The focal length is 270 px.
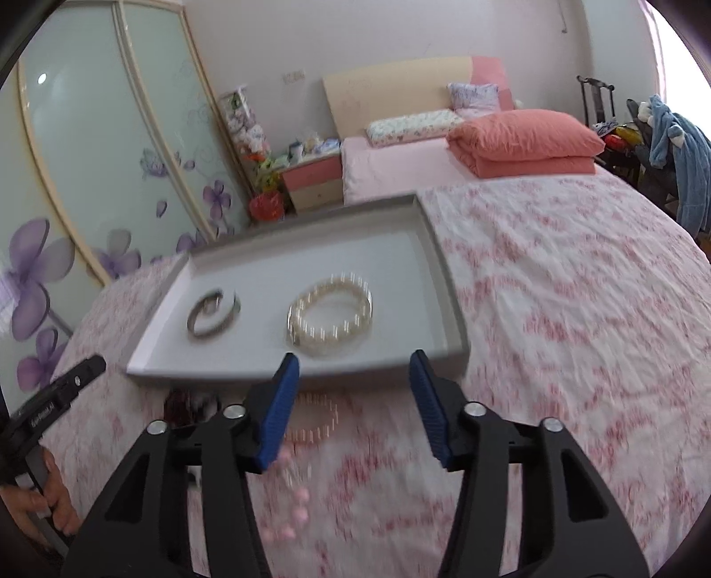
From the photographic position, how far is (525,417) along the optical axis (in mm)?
126

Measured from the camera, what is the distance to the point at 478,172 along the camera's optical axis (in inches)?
39.44

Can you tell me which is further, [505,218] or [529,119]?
[529,119]

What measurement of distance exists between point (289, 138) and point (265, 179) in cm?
39.4

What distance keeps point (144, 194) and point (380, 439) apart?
148.9cm

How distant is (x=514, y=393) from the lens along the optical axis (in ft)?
0.456

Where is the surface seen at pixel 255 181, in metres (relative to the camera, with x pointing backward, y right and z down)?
(-1.988, -0.800, -0.864)

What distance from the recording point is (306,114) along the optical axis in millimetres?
1798

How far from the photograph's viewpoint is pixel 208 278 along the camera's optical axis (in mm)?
328

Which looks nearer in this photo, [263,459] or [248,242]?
[263,459]

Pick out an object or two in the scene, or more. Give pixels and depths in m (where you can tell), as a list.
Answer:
- grey tray [445, 276]: 0.194 m
- small ring [212, 303]
- dark bead string [184, 407]
- chair [675, 147]
- thin silver bangle [331, 311]
- silver open cuff [208, 331]: 0.237 m

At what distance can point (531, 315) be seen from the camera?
17.4 cm

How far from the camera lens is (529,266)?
20.9 cm

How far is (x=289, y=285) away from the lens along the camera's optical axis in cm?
27.0

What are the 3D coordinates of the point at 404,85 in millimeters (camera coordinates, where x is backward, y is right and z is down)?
(-1602, 363, -1513)

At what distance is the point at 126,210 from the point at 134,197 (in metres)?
0.089

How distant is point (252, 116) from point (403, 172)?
131.2 centimetres

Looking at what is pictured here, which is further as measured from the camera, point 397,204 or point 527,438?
point 397,204
